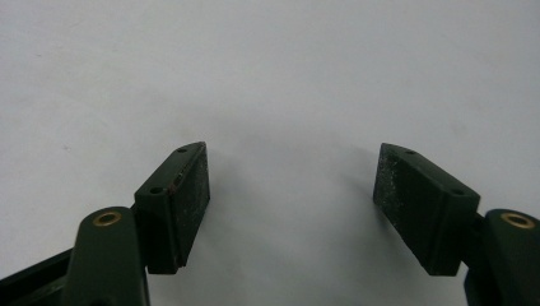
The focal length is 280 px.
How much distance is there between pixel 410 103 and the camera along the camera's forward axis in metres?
0.131

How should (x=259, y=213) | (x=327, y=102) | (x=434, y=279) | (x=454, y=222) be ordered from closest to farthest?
(x=454, y=222)
(x=434, y=279)
(x=259, y=213)
(x=327, y=102)

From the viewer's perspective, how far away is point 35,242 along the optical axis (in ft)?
0.320

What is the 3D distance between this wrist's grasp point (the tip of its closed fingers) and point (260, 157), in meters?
0.014

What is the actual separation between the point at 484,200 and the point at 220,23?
15.2 cm

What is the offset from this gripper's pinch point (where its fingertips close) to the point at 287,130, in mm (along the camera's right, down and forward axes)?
(-1, -16, 10)

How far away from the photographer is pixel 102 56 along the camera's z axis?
0.455ft

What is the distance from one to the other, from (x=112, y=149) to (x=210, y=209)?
50 millimetres

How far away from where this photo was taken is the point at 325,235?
0.337 feet

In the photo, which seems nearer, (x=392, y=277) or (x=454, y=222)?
(x=454, y=222)

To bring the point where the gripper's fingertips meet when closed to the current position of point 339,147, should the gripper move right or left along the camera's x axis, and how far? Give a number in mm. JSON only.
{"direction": "right", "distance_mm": 21}

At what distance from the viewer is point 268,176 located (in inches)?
4.43

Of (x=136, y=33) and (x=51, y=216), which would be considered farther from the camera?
(x=136, y=33)

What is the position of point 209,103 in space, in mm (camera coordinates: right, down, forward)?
(-28, -22, 128)

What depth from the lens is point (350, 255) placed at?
0.327 ft

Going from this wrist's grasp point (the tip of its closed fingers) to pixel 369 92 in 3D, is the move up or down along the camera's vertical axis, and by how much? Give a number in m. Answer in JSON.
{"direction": "up", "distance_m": 0.036}

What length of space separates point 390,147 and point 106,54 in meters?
0.141

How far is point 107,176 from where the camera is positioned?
110mm

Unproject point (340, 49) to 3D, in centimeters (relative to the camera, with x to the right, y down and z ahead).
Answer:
(3.8, -5.5, 14.7)

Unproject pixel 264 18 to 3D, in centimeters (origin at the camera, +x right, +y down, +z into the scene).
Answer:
(-0.3, -7.6, 15.7)

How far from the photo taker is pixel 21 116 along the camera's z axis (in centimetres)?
12.1

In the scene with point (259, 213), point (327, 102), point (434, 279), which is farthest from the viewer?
point (327, 102)

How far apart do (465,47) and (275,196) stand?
13.5 centimetres

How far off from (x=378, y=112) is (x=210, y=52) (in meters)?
0.089

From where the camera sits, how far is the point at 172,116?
0.124 metres

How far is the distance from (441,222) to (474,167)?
70 mm
